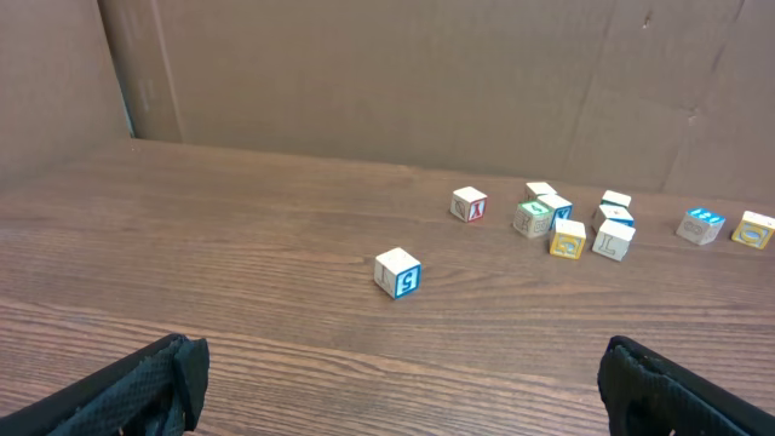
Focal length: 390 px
To place the smooth butterfly cube seen at (396, 267) at the cream cube seen at (614, 234), which direction across the image would it travel, left or right? Format: JSON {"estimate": "right"}
Is the measured width of the yellow cube seen at (569, 231) below 0.6 inches? Format: JSON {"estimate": false}
From the camera's view, to reach the yellow cube seen at (569, 231), which way must the smooth butterfly cube seen at (396, 267) travel horizontally? Format: JSON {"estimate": "right"}
Would the gripper, opening to 0.9 inches, be too small for the smooth butterfly cube seen at (396, 267)? Format: JSON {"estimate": true}
